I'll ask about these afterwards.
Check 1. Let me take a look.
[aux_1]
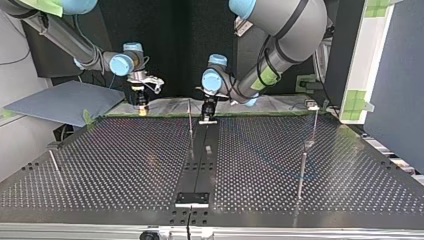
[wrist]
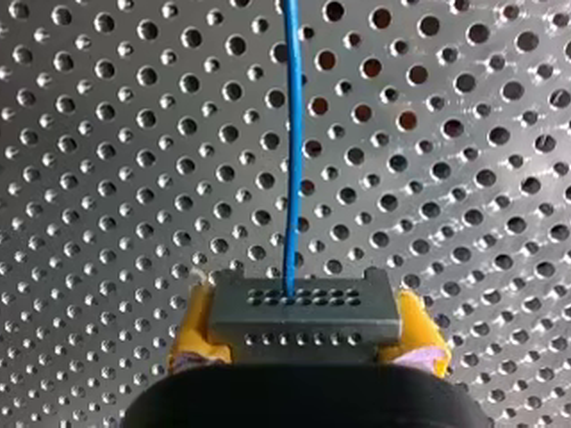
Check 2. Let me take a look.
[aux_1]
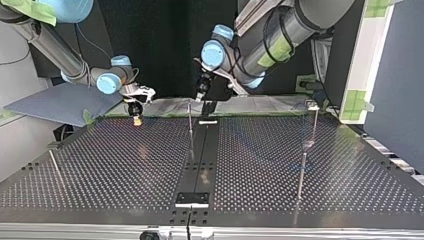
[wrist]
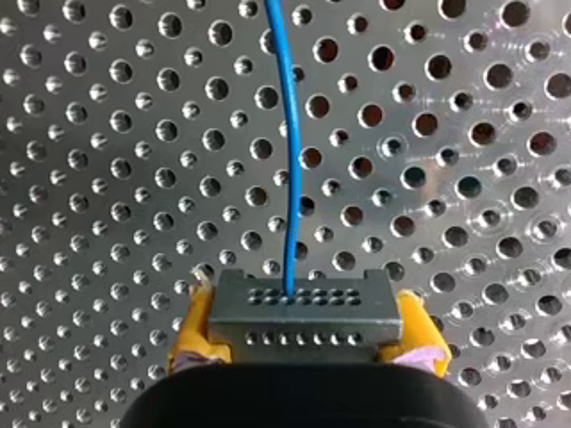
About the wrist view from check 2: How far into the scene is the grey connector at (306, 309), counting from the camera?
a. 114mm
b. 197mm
a.
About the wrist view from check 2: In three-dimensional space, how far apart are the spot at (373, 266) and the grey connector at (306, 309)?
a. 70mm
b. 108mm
b.
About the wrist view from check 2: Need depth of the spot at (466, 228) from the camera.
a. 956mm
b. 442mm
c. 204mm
c.
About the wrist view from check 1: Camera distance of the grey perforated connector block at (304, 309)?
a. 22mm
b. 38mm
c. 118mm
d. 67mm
c.
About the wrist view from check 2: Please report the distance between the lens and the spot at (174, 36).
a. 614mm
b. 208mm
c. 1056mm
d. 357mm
b.
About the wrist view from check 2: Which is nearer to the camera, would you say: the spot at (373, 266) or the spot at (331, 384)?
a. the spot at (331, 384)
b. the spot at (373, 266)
a.
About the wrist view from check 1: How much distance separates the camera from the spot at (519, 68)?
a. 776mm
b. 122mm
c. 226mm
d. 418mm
c.
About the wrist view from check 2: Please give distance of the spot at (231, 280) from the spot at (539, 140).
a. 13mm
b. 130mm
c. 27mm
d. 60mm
b.
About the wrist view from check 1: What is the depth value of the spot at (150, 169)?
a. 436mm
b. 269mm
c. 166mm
b.
